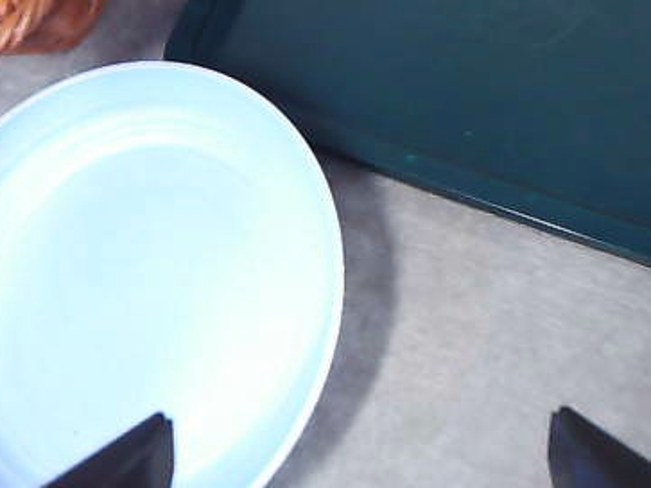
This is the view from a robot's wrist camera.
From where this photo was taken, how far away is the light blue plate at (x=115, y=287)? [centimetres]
Approx. 33.6 centimeters
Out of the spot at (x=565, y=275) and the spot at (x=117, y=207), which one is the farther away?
The spot at (x=117, y=207)
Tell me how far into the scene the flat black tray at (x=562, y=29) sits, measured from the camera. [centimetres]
Approx. 30.4 centimeters
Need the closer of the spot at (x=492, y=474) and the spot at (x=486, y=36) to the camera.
The spot at (x=492, y=474)
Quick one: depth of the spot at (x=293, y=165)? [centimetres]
Approx. 31.2 centimeters
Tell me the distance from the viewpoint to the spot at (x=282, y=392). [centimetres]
Approx. 29.7 centimeters
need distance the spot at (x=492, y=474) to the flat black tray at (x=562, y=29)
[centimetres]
Approx. 16.6 centimeters
